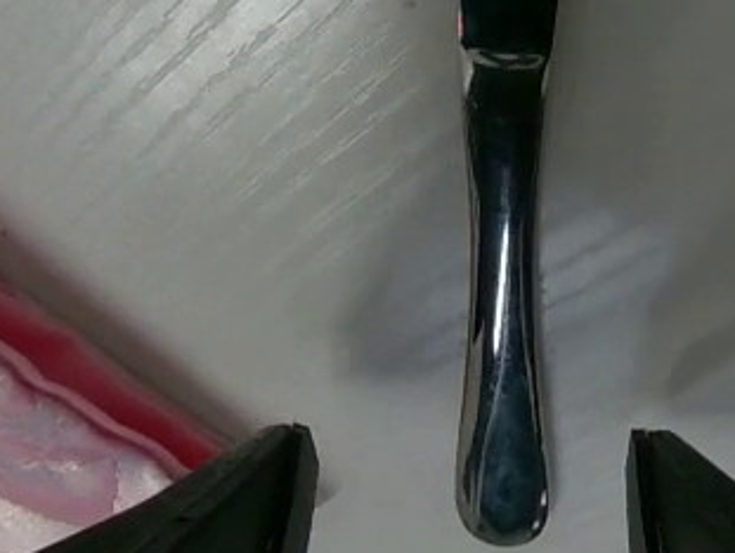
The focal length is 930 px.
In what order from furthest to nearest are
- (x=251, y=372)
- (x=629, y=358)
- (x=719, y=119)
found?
(x=251, y=372) → (x=629, y=358) → (x=719, y=119)

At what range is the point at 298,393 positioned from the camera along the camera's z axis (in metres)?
0.170

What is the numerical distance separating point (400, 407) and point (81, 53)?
7.6cm

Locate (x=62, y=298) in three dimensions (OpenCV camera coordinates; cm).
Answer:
(-5.2, 0.4, 17.0)

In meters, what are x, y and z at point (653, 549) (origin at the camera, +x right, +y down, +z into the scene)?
(0.040, 0.039, 0.125)

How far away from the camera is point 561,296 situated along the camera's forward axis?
144mm

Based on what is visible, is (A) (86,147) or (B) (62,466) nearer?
(A) (86,147)

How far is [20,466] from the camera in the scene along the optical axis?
18.7cm

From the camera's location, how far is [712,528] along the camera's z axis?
9.4 cm

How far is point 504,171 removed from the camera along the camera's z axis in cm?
13.1

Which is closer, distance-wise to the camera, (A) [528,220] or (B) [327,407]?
(A) [528,220]

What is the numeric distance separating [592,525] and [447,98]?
90 mm

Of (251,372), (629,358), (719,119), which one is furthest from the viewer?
(251,372)

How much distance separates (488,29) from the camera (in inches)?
4.70

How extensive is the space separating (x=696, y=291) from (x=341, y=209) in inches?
2.20

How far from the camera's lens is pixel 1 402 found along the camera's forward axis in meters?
0.174

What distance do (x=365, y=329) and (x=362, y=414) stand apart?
20 mm

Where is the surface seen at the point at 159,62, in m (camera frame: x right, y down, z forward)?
(-0.029, -0.030, 0.138)

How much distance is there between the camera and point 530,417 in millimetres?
154

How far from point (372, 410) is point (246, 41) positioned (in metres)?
0.069

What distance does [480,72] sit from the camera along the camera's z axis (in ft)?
0.404

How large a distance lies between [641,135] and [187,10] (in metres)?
0.064

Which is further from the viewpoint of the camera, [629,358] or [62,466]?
[62,466]
